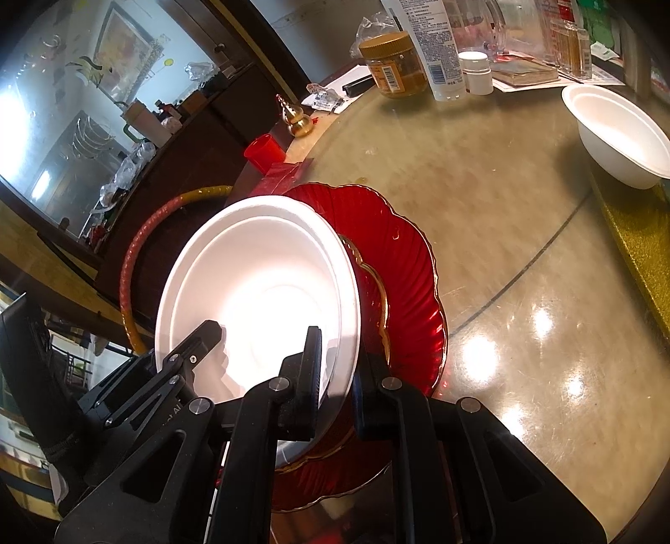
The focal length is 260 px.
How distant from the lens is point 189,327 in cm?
16.4

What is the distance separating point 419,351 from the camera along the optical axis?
97 mm

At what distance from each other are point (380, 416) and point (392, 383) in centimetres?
1.2

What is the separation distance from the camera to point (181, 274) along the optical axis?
16.2 centimetres

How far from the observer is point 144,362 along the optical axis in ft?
0.471

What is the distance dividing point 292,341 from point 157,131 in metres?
1.078

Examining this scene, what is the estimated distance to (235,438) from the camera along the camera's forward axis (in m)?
0.054

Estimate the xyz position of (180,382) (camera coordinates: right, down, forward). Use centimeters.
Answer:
(-7.7, 5.6, 10.6)

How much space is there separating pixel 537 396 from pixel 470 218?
14.4cm

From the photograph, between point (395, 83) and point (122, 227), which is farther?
point (122, 227)

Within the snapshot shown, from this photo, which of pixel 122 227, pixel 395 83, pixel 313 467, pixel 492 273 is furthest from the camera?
pixel 122 227

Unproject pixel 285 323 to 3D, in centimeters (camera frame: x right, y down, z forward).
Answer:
(-3.1, 3.3, 16.9)

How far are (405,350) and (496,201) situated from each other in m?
0.161

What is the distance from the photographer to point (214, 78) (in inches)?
32.37

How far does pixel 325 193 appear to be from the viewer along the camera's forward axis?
0.513 feet

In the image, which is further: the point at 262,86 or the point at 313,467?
the point at 262,86

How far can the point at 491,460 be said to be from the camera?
0.043 metres
